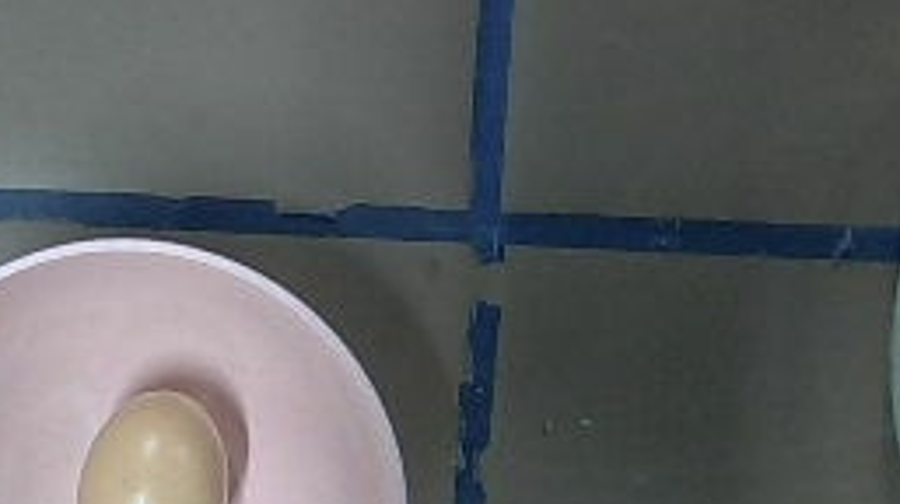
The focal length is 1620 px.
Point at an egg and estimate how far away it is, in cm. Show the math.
Position in the image: (152, 481)
Edges: (78, 490), (225, 490)
Span in the image = 225 − 78 = 147 px
True span ≈ 4.2 cm
Distance from the camera = focal length × true span / span in the image = 1620 × 4.2 / 147 = 46.3 cm
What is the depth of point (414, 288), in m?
0.485
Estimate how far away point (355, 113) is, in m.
0.476
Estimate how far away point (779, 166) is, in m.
0.474
